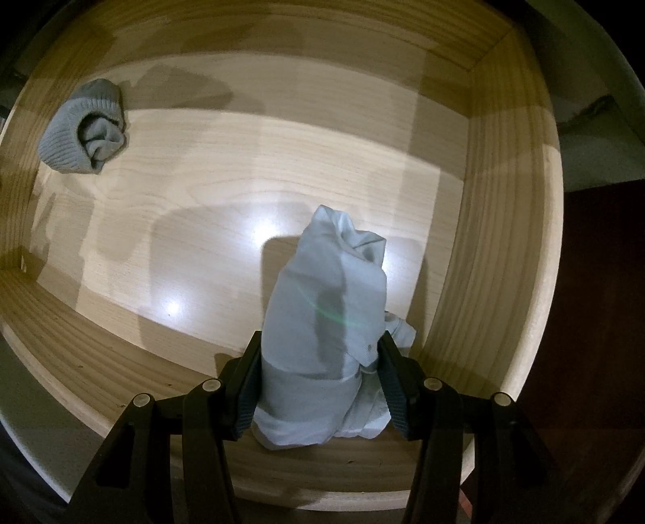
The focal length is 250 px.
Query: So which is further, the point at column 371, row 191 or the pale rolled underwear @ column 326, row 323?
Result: point at column 371, row 191
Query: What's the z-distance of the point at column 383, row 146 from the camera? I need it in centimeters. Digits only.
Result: 13.0
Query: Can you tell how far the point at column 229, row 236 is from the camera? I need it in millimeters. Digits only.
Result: 128
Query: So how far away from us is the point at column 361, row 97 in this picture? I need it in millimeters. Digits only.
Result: 127
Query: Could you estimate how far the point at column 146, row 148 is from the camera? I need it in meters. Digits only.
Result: 0.119
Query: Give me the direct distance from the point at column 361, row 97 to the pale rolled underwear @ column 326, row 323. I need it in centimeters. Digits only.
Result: 13.5
